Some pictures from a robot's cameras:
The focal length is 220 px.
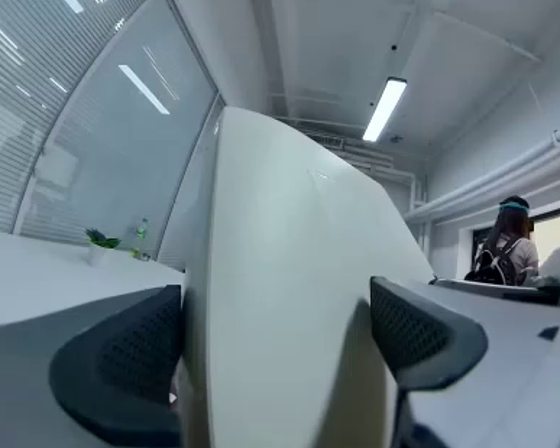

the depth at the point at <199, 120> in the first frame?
I'd estimate 1.66 metres.
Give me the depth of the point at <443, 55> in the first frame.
Roughly 1.57 metres from the viewpoint.
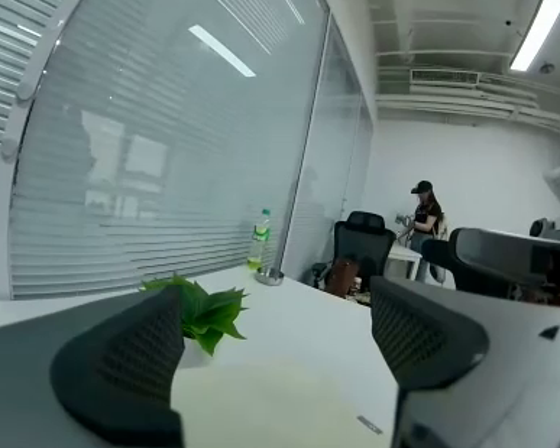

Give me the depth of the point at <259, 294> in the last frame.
Somewhere near 0.67 metres.
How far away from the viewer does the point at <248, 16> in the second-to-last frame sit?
Estimated at 1.70 metres.
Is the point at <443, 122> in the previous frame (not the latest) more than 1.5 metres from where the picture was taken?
yep
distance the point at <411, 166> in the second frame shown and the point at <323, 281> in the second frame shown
About 2.25 metres.
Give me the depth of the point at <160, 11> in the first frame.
Roughly 0.82 metres from the viewpoint.
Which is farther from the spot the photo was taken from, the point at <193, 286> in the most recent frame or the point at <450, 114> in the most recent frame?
The farther one is the point at <450, 114> in the most recent frame.
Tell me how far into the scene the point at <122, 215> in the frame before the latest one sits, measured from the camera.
1.18 metres from the camera.
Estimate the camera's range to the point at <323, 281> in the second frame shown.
That's 1.58 metres.
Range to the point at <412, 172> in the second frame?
Estimated at 2.74 metres.
